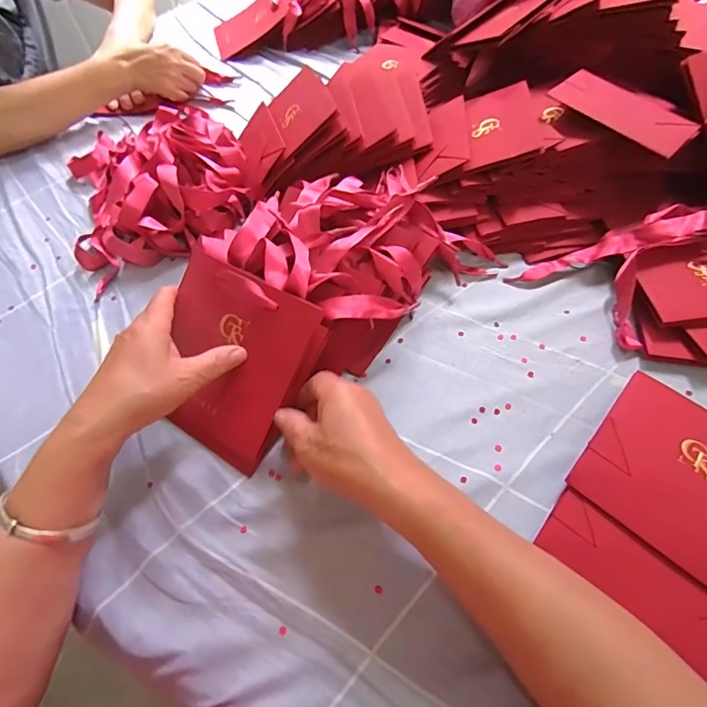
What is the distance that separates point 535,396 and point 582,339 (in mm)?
85

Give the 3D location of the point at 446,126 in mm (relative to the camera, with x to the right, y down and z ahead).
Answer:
(110, -268, 514)

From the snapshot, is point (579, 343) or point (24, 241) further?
point (24, 241)

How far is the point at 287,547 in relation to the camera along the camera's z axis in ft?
1.090

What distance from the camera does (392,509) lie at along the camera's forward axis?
0.265m

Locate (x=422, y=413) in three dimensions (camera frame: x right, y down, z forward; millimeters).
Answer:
(61, 54, 390)

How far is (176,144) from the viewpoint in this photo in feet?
1.670

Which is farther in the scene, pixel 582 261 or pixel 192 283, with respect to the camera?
pixel 582 261

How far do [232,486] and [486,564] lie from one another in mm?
209

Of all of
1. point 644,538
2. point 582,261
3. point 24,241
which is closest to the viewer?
point 644,538

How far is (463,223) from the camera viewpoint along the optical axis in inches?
18.76

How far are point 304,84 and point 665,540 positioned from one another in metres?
0.603

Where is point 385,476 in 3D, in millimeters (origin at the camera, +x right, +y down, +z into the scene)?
(19, 75, 270)

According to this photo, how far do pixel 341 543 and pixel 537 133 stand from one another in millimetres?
443

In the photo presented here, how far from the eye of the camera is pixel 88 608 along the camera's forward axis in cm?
31.5

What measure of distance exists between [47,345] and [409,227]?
380mm

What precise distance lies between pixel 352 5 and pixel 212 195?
508 mm

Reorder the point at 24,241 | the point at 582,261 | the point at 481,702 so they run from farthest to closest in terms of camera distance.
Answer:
the point at 24,241
the point at 582,261
the point at 481,702

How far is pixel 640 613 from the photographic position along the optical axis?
0.298m

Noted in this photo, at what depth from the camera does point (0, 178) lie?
23.87 inches

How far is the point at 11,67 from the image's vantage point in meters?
0.759

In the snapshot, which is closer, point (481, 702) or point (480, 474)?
point (481, 702)

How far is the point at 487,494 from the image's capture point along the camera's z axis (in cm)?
34.8
